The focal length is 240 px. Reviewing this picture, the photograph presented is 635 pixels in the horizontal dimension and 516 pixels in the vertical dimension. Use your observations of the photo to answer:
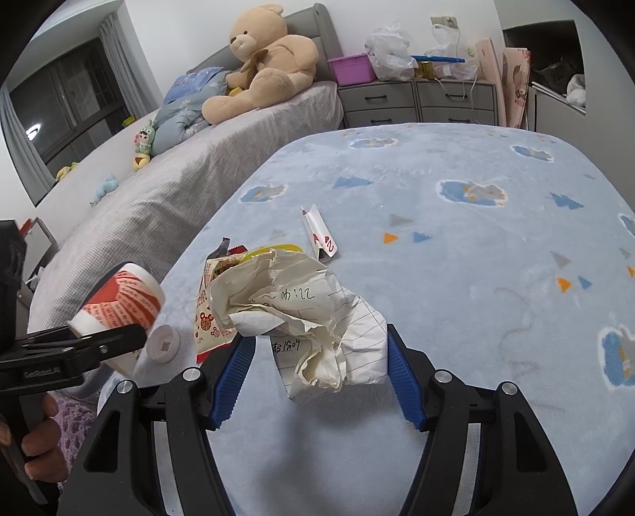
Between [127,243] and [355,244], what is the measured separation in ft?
1.682

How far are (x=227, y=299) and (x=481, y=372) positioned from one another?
149 millimetres

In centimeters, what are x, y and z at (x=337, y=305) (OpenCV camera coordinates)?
(0.9, 1.8, 10.9)

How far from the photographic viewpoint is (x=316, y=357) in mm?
100

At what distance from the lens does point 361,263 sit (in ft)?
0.677

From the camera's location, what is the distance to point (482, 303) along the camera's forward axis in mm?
145

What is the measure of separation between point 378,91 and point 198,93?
45.29 inches

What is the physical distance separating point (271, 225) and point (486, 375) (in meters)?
0.264

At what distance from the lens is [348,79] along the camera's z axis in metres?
1.114

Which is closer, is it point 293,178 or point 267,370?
point 267,370

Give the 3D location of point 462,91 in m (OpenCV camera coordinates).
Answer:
(0.775, -0.931, 0.879)

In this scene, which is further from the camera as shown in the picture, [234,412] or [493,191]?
[493,191]

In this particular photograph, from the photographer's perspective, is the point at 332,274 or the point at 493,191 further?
the point at 493,191

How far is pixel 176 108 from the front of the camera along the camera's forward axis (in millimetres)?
1204

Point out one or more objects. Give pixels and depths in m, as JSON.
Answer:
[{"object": "pale blue rug", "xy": [476, 278], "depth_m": 0.160}, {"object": "small white cap", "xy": [164, 343], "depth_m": 0.194}, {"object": "cup", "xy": [119, 306], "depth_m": 0.134}, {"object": "crumpled lined paper", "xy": [310, 318], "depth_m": 0.100}]

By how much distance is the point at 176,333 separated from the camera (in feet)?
0.676

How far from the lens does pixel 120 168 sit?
4.345ft

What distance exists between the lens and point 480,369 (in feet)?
0.382
